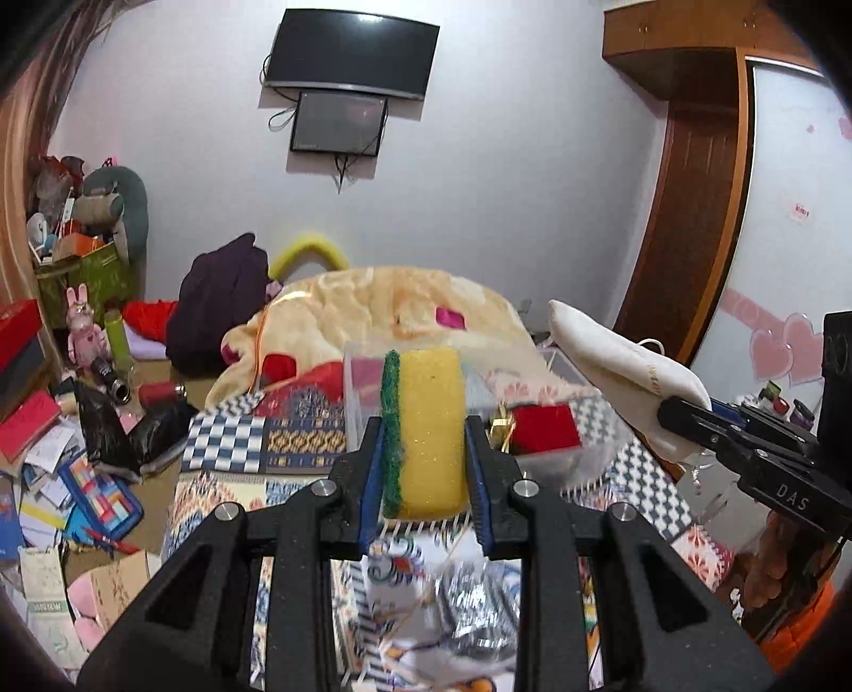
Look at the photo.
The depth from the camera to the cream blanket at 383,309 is 82 cm.
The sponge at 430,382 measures 3 cm across.
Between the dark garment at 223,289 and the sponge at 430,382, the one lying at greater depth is the dark garment.
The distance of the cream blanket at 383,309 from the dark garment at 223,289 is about 42 cm.
